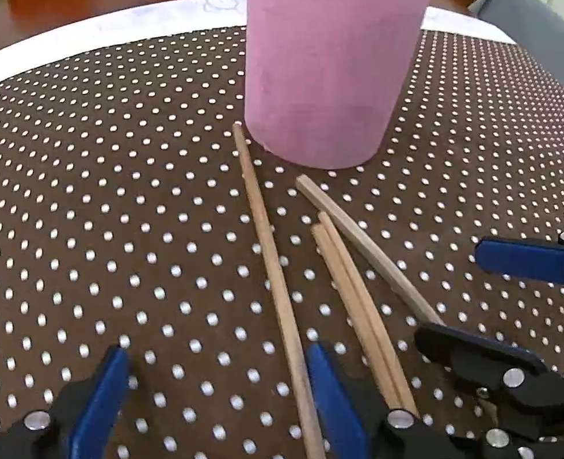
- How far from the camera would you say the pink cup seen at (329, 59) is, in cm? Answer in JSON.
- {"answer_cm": 14.1}
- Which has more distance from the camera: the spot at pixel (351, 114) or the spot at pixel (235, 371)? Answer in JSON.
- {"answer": "spot at pixel (351, 114)"}
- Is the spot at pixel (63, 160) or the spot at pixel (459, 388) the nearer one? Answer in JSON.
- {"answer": "spot at pixel (459, 388)"}
